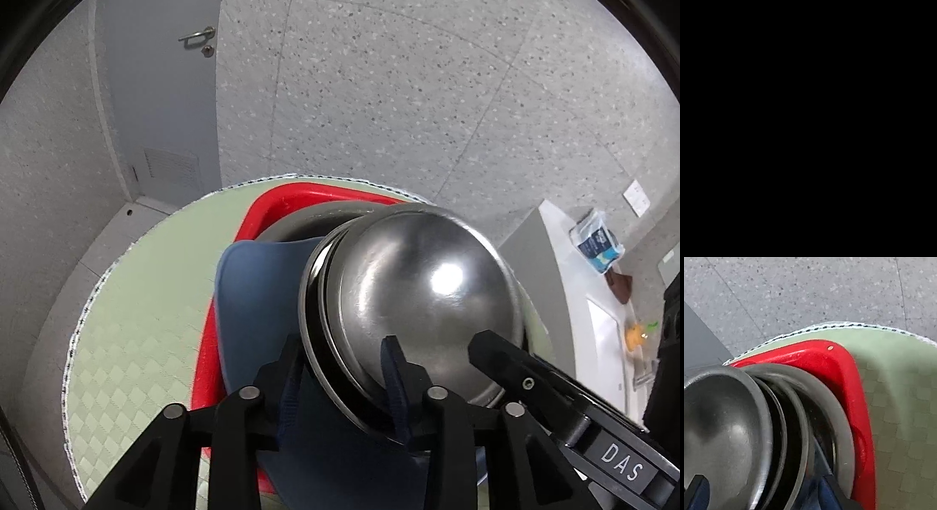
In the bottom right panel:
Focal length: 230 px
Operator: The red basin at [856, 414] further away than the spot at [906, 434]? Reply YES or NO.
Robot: NO
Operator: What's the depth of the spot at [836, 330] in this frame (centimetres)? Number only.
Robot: 32.1
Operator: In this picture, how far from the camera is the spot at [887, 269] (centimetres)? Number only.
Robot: 63.2
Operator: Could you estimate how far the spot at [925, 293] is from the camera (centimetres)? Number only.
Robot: 66.0
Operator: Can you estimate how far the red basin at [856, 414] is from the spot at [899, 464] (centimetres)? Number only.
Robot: 8.4
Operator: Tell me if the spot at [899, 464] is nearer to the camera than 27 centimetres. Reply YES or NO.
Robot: YES
